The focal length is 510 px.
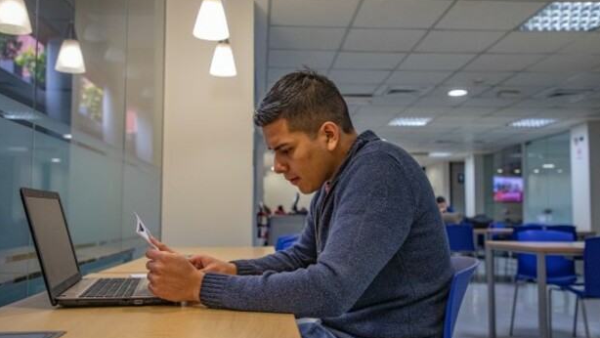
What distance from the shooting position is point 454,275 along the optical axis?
1.14m

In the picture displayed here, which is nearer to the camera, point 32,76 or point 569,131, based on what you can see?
point 32,76

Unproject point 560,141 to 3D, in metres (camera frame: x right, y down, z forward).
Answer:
(5.45, -0.58, 10.68)

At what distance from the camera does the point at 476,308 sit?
5.20m

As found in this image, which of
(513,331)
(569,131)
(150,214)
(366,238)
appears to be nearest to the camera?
(366,238)

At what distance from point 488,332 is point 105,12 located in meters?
3.70

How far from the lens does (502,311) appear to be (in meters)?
5.12

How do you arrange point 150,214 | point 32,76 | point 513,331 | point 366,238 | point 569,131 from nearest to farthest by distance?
point 366,238 < point 32,76 < point 150,214 < point 513,331 < point 569,131

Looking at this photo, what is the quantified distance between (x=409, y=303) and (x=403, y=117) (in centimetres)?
785

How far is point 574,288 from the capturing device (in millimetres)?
3663

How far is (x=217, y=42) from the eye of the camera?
11.7 ft

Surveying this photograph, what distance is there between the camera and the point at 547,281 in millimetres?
4038

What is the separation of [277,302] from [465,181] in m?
15.6

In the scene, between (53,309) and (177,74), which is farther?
(177,74)

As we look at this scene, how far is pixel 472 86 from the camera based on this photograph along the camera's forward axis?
6432 mm

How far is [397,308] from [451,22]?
11.8 ft

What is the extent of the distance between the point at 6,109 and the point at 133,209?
169 cm

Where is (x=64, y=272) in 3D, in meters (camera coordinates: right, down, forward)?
(-0.57, 0.25, 1.22)

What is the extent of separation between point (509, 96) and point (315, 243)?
6.23 metres

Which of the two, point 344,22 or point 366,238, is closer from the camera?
point 366,238

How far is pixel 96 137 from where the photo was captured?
241cm

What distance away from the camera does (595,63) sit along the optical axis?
214 inches

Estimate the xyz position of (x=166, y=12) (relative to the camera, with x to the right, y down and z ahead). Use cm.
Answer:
(-97, -114, 369)
